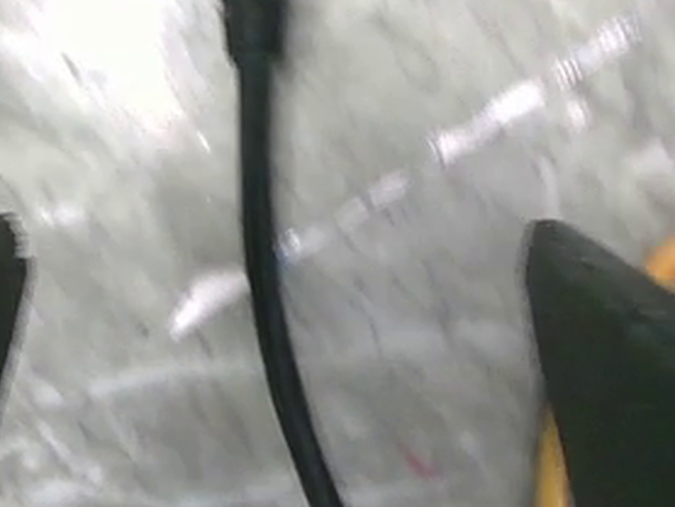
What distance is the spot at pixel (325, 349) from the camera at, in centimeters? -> 19.5 centimeters
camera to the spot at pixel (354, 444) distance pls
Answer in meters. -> 0.199 meters
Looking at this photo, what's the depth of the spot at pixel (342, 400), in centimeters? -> 19.7 centimeters
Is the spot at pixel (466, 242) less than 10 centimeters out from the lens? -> No
